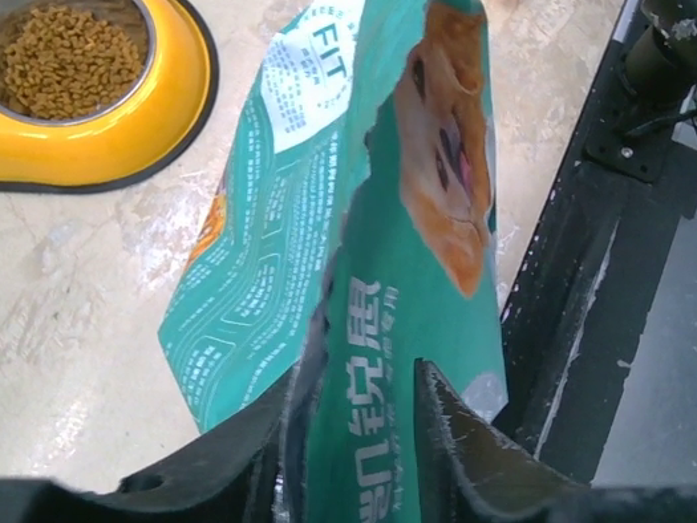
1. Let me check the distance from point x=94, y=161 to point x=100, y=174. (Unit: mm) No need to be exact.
12
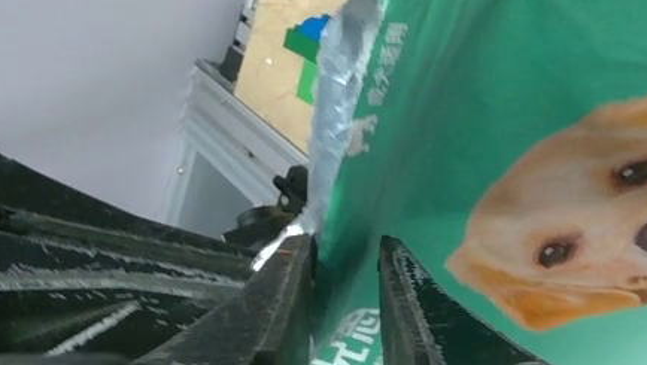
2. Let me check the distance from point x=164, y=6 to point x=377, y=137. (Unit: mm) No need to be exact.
604
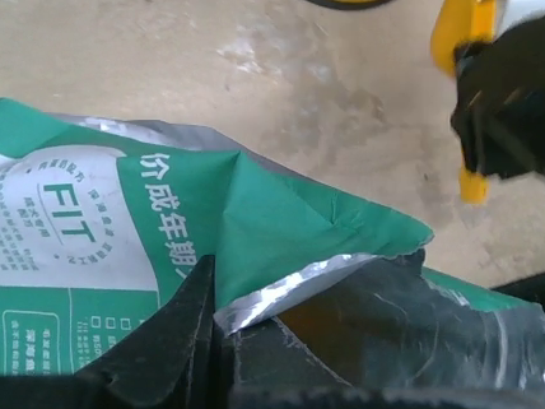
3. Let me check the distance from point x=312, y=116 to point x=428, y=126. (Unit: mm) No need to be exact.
122
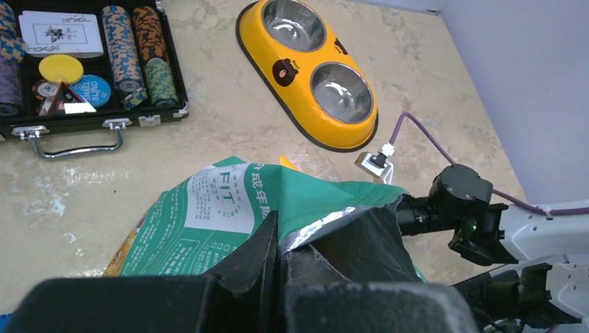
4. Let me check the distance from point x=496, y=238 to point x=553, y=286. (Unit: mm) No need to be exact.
154
